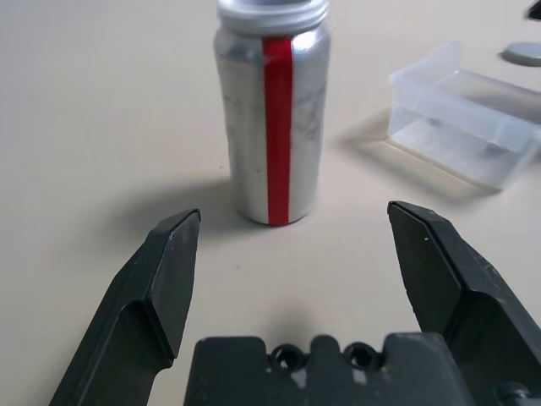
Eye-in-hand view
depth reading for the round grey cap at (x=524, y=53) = 0.354 metres
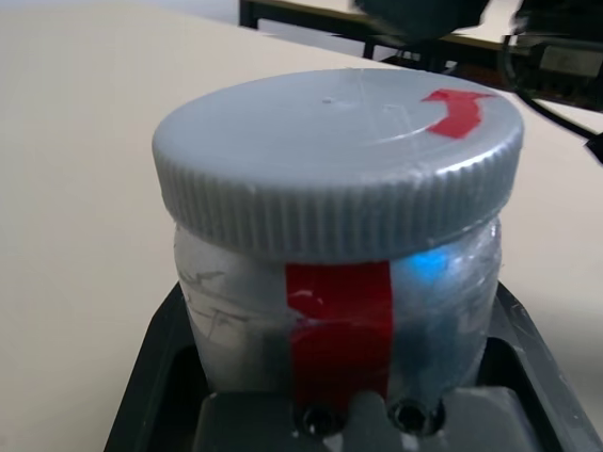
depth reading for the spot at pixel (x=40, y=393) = 0.176 metres
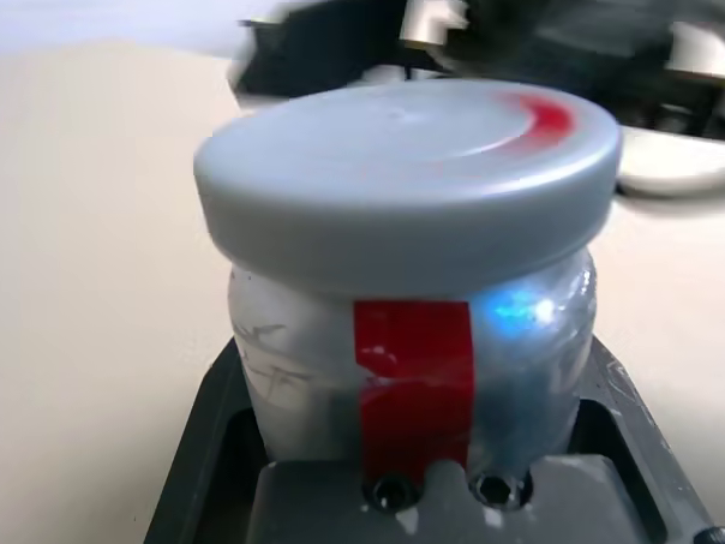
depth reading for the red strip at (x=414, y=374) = 0.062 metres
